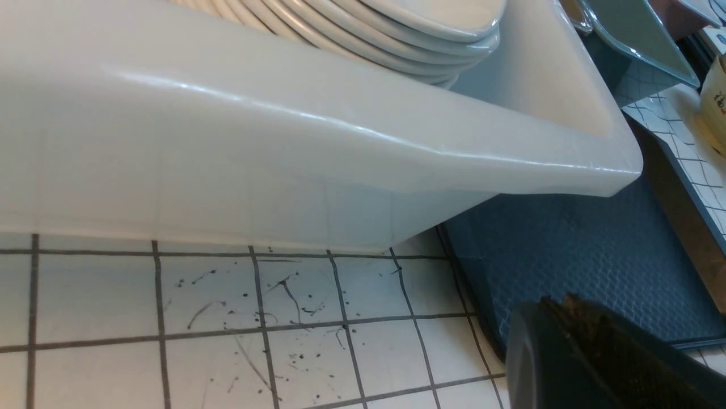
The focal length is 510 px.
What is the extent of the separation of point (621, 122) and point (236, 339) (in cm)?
20.6

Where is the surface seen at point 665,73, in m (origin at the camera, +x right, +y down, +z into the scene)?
(0.333, -0.152, 0.572)

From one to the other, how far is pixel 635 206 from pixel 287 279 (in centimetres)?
41.6

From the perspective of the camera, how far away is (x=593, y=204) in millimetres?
485

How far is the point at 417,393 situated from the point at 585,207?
28.2cm

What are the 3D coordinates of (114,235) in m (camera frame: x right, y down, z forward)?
(-0.112, 0.011, 0.229)

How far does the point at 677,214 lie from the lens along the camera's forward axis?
1.847ft

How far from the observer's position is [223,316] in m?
0.239

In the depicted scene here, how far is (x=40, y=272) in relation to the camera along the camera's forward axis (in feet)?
0.688

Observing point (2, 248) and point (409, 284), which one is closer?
point (2, 248)

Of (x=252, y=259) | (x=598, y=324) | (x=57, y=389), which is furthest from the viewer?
(x=252, y=259)

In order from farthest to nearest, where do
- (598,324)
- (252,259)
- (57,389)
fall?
(252,259), (57,389), (598,324)

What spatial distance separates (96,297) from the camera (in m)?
0.215

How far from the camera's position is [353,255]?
297 millimetres

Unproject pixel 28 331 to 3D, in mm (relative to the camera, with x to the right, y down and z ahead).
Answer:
(-129, 46, 197)

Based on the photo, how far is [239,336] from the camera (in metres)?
0.238

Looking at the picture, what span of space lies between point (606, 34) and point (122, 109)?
0.512 metres

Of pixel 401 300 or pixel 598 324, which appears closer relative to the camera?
pixel 598 324

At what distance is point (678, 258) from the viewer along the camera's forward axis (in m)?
0.523

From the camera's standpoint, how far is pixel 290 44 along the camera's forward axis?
0.449ft

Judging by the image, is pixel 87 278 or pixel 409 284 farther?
pixel 409 284

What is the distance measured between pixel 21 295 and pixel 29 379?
0.034m

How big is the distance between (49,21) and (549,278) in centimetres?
36.2
